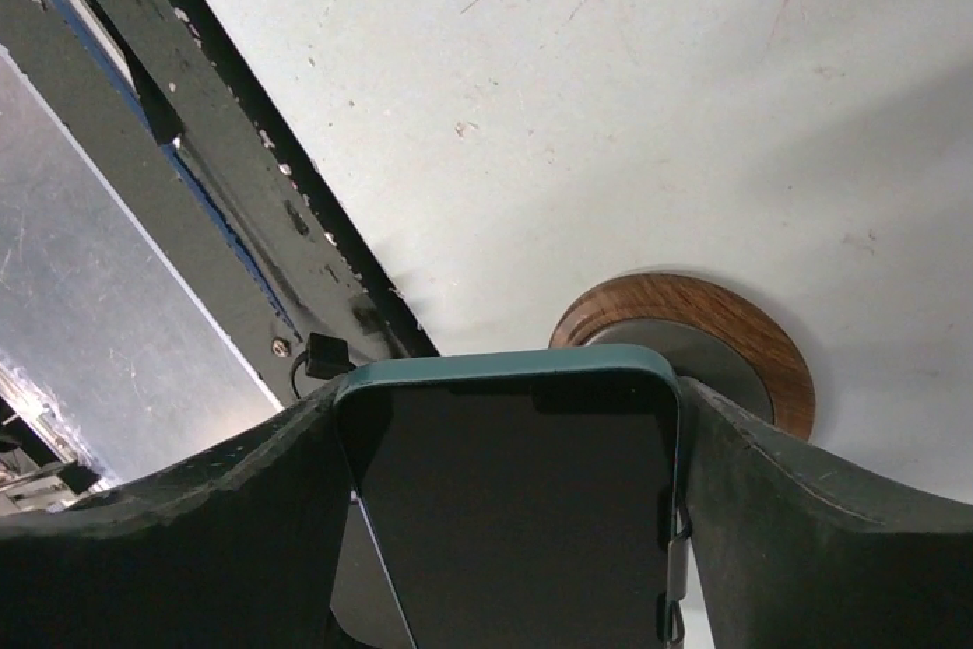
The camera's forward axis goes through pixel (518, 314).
(1) What is the position of the phone relative to the gripper's fingertip point, as x, y, z in cm with camera axes x right, y up, z forward?
Solution: (-0.1, -1.1, -2.0)
